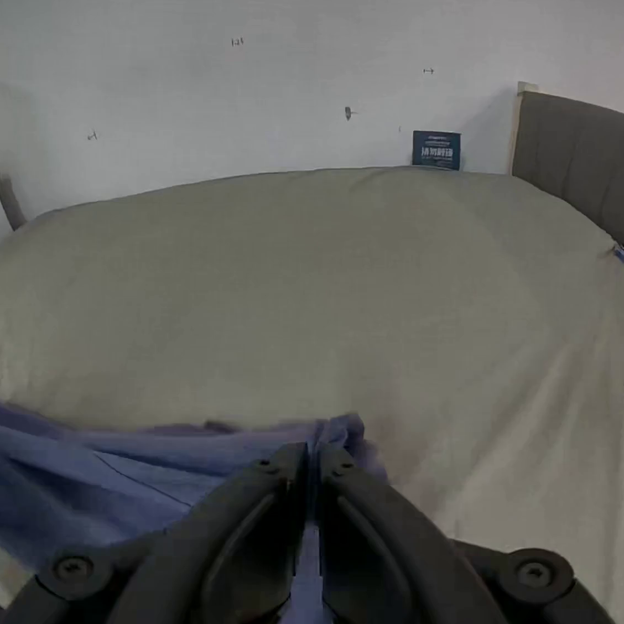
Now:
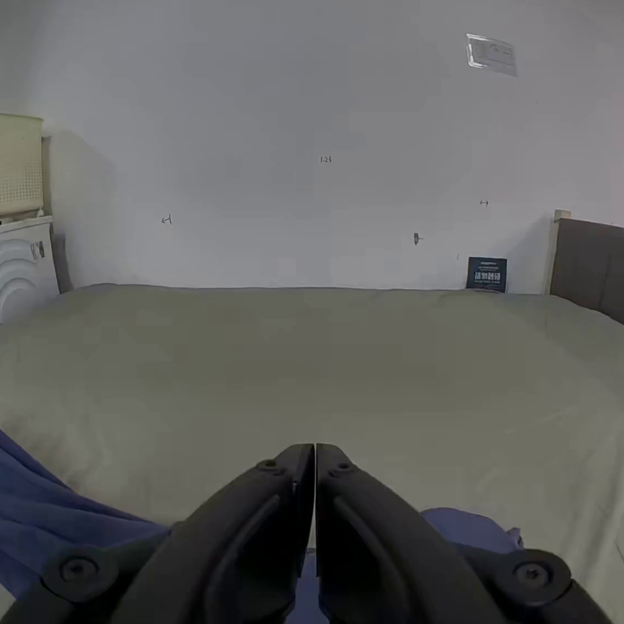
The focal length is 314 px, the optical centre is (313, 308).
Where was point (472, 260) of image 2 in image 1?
[417, 134]
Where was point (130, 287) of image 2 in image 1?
[71, 209]
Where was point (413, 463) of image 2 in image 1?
[226, 368]
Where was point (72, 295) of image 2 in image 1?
[20, 232]
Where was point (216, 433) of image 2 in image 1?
[79, 342]
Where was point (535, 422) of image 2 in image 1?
[406, 327]
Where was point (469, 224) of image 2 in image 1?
[412, 95]
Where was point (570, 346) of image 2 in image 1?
[505, 234]
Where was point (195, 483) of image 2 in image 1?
[51, 390]
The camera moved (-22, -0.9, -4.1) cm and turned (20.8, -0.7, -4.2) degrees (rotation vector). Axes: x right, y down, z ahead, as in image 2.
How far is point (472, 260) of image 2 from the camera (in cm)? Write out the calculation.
Match in image 1: (417, 134)
Lens distortion: too large to triangulate
Depth by eye ≈ 111.5 cm
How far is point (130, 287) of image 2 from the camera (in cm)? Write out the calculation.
Match in image 1: (71, 209)
Lens distortion: too large to triangulate
Depth by eye ≈ 117.8 cm
